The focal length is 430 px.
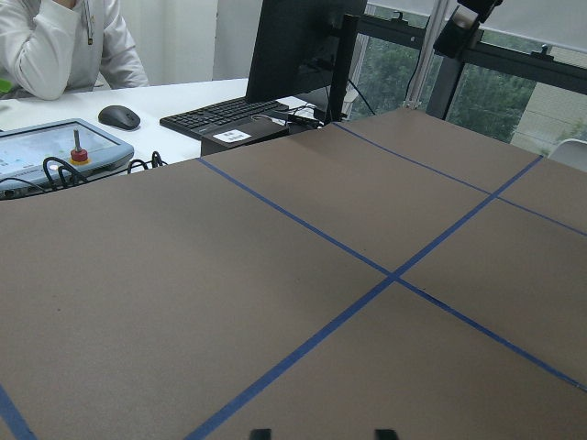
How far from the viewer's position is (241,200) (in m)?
0.64

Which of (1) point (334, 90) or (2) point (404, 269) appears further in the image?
(1) point (334, 90)

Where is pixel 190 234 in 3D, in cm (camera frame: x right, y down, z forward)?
(-13.2, 1.6, 54.5)

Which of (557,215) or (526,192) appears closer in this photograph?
(557,215)

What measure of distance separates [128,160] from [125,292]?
1.739 ft

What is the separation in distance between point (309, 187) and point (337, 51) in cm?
51.4

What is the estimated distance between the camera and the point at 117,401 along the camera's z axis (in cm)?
33.4

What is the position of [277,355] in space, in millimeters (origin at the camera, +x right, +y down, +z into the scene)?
(-15, 126, 400)

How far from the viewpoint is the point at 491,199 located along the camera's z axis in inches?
31.66

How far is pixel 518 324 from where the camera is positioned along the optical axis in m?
0.50

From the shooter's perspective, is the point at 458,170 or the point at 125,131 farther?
the point at 125,131

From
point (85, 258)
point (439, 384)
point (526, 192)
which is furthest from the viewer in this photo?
point (526, 192)

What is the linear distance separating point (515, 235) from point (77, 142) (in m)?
0.79

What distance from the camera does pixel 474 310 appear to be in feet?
1.67

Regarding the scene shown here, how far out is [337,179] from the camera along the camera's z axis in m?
0.77

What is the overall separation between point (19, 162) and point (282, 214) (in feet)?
1.70

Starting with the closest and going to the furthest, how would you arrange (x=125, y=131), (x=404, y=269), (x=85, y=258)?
(x=85, y=258) < (x=404, y=269) < (x=125, y=131)

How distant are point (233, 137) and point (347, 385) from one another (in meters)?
0.68

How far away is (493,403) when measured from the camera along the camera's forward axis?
39.5 cm

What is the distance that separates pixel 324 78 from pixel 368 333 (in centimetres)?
86.6

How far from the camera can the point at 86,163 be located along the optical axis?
81.0cm

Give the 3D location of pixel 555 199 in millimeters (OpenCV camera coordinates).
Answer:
(529, -45, 858)

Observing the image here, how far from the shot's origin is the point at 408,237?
0.63 metres
